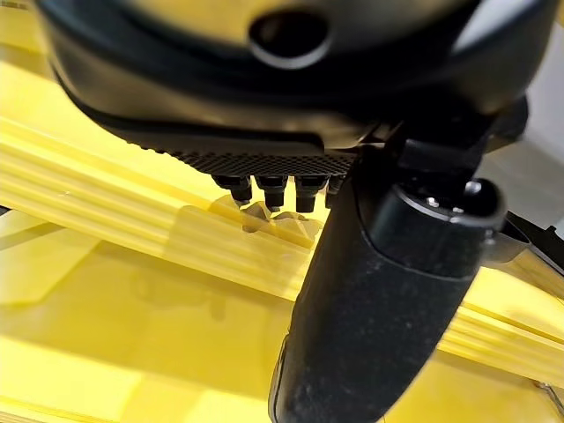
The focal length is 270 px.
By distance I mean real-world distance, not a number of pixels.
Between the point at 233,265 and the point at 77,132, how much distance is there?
0.398ft

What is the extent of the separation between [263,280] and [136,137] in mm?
132

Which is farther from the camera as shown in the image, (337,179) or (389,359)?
(337,179)

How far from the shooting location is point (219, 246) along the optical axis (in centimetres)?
16.6

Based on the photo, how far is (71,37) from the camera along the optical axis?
1.74 inches

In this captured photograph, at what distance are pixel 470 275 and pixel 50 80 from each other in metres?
0.312

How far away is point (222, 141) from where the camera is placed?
0.215ft

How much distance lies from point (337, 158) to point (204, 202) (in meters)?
0.108

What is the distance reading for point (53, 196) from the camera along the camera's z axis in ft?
0.462

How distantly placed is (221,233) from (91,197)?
0.070 meters

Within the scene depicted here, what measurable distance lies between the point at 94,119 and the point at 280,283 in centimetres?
14.1

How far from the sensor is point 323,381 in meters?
0.082

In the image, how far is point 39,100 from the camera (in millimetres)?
184

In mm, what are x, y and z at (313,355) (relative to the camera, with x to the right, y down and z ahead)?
(5, 39, 82)

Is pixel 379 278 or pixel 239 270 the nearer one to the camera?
pixel 379 278

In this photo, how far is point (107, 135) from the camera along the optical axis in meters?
0.167

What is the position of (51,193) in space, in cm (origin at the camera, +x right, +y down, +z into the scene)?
(-12.8, -1.7, 14.0)

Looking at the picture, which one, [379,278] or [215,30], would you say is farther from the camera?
[379,278]

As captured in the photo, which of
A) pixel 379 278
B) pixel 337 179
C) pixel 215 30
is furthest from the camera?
pixel 337 179

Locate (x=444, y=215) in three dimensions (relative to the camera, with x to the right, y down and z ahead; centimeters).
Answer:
(3.4, -0.2, 6.1)

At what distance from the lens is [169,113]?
0.191 ft

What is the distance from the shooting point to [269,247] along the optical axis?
17.2 centimetres

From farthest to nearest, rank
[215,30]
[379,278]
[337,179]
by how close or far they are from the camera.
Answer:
[337,179], [379,278], [215,30]
